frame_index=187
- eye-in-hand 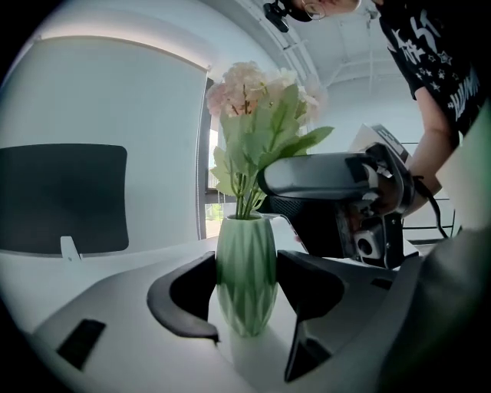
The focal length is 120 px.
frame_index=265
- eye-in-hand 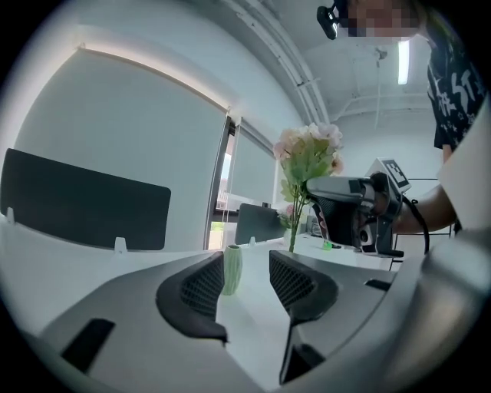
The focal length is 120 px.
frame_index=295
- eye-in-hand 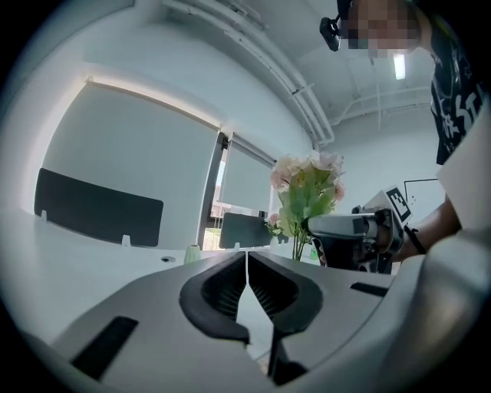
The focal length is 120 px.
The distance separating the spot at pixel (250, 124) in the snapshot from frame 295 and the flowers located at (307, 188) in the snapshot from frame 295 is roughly 104 cm.
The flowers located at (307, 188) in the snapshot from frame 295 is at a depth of 15 cm.
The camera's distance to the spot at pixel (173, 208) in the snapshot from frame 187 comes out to 42 cm.
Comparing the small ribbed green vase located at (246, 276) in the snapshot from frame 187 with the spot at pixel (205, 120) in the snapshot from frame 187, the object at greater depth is the spot at pixel (205, 120) in the snapshot from frame 187.
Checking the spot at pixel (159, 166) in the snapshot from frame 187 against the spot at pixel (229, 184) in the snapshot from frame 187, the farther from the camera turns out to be the spot at pixel (159, 166) in the snapshot from frame 187.
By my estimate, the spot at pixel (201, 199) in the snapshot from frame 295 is 80 cm from the camera.
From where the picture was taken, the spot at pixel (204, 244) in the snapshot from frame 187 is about 32 cm away.
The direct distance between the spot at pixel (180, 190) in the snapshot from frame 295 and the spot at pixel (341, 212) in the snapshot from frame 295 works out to 236 cm.
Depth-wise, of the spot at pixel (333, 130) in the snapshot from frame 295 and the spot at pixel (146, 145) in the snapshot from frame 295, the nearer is the spot at pixel (146, 145) in the snapshot from frame 295.
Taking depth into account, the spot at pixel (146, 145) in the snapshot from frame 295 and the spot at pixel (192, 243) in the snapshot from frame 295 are 71 cm apart.
